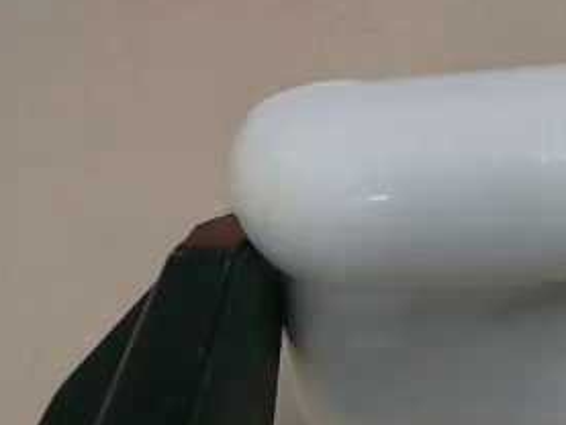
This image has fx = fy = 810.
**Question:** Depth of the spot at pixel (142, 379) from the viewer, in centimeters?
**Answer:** 6.8 centimeters.

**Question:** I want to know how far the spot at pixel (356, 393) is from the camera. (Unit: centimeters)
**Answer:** 9.3 centimeters.

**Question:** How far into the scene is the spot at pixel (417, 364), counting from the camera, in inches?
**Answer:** 3.5 inches.

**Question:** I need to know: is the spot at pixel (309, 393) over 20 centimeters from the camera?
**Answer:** No.

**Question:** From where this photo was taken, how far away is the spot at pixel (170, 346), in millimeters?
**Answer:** 71 millimeters.

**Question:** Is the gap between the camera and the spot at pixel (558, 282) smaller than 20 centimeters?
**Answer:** Yes.

